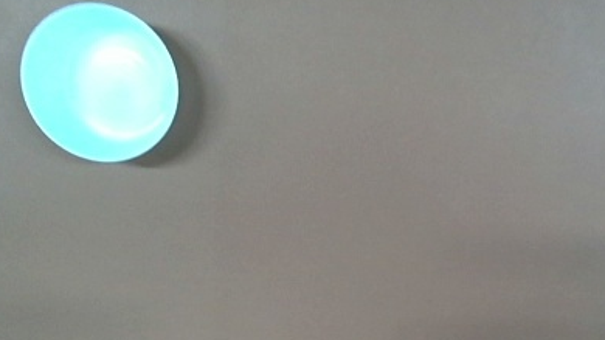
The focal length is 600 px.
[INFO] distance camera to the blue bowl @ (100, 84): 50.7cm.
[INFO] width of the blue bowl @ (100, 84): 12.4cm.
